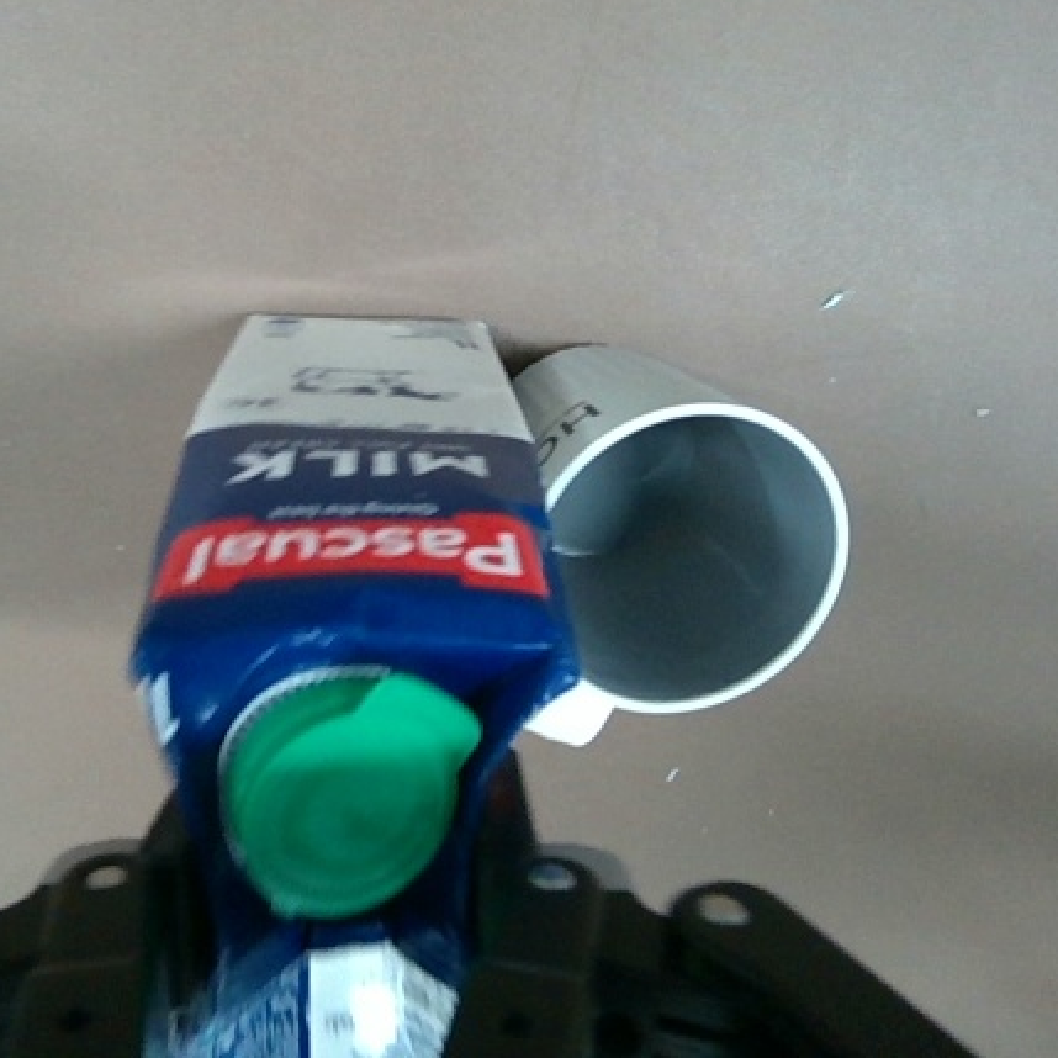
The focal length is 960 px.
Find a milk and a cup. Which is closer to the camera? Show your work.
Milk: at (351, 578), depth ≈ 12.1 cm
Cup: at (699, 553), depth ≈ 29.4 cm
Depths: 12.1 < 29.4
Answer: milk
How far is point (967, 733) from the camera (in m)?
0.369
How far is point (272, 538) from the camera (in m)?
0.131
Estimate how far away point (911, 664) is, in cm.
35.7
